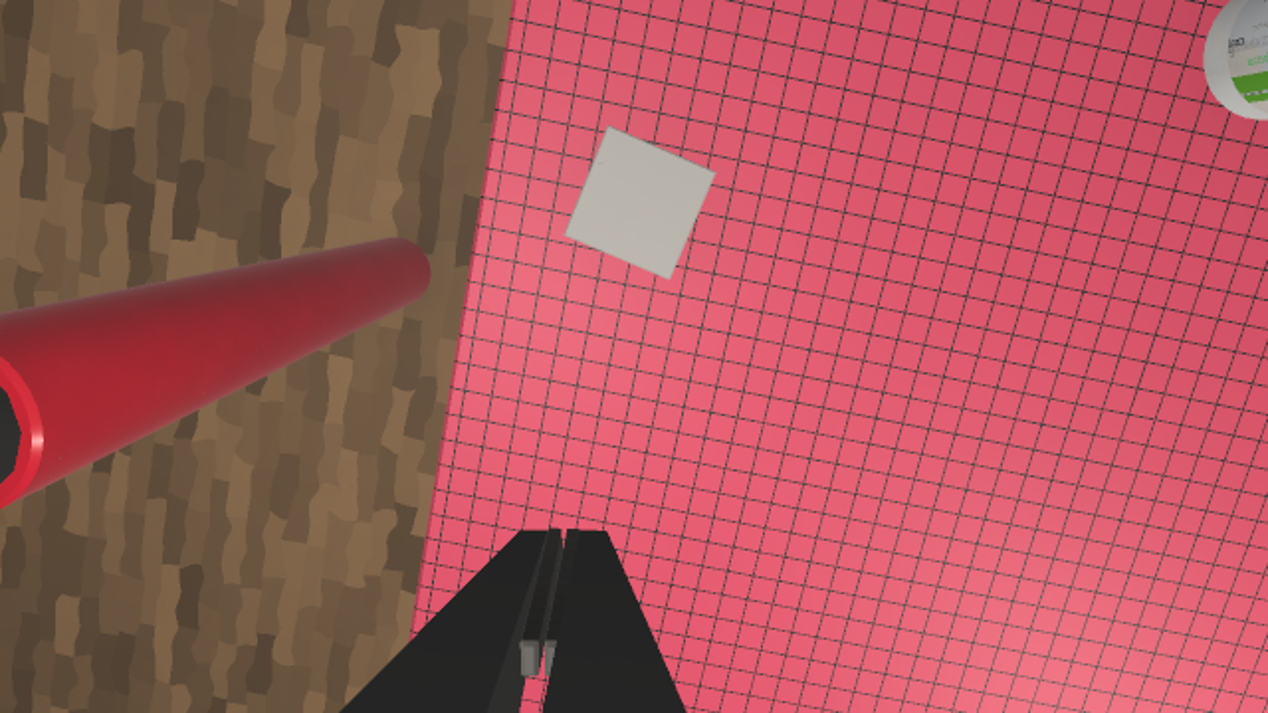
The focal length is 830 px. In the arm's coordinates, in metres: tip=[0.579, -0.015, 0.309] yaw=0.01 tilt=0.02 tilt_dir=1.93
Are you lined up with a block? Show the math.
Block: pixel (638, 203)
Going straight down, the gripper lands at: (616, 301)
Error right in the picture: about 0.010 m
Error up in the picture: about 0.046 m
Picture right, in the arm's axes = (cos(yaw), sin(yaw)) = (cos(0.01), sin(0.01)) = (1.000, 0.010)
Picture up, in the arm's axes = (-sin(yaw), cos(yaw)) = (-0.010, 1.000)
Move = error right * picture right + error up * picture up = 0.010 * (1.000, 0.010) + 0.046 * (-0.010, 1.000) = (0.010, 0.046) m
Goal = tip + move = (0.579, -0.015) + (0.010, 0.046) = (0.589, 0.031) m
Distance to move = sqrt(0.010^2 + 0.046^2) = 0.047 m
Lined up (within 0.02 m)? 0.047 >= 0.02, so no
